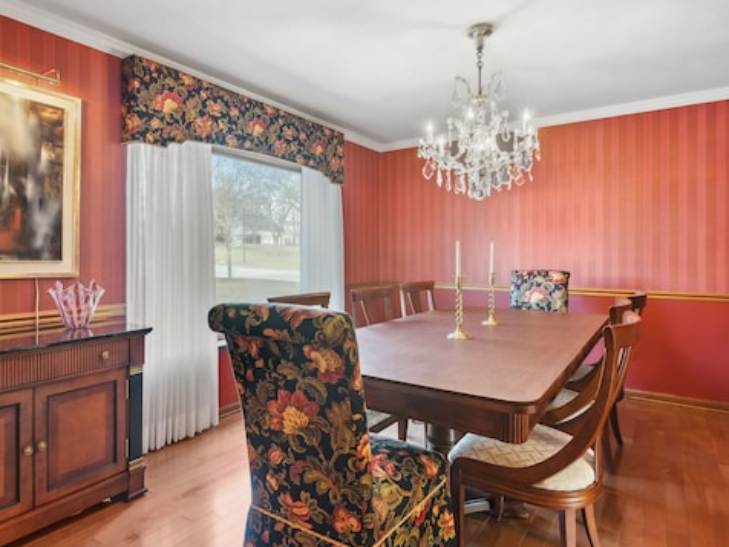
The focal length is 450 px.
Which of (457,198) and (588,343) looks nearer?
(588,343)

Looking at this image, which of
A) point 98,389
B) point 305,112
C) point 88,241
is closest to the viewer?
point 98,389

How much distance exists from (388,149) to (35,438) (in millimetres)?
4169

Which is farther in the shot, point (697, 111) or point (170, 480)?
point (697, 111)

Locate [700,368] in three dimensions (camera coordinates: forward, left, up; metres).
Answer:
(3.64, -2.60, -0.73)

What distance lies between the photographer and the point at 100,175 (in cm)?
255

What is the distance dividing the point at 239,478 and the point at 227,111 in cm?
237

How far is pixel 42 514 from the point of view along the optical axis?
1.91 m

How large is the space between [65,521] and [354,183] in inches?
142

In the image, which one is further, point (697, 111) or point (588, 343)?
point (697, 111)

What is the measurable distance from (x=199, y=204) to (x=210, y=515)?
1857 millimetres

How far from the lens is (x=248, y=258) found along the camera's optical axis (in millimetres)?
3603

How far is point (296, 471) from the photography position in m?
1.27

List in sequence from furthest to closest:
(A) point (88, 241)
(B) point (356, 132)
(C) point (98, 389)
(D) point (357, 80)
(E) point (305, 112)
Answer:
(B) point (356, 132)
(E) point (305, 112)
(D) point (357, 80)
(A) point (88, 241)
(C) point (98, 389)

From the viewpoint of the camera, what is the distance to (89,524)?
203 cm

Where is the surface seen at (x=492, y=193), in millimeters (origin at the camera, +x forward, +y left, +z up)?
(4471, -1250, 792)

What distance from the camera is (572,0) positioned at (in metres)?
2.17

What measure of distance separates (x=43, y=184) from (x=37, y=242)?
303 mm

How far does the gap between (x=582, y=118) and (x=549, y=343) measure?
9.07ft

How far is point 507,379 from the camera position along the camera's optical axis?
4.97ft

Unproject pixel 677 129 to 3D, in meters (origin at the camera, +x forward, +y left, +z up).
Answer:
(3.65, -2.49, 1.16)

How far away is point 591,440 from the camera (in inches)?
58.0

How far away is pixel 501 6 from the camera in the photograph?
2.21m
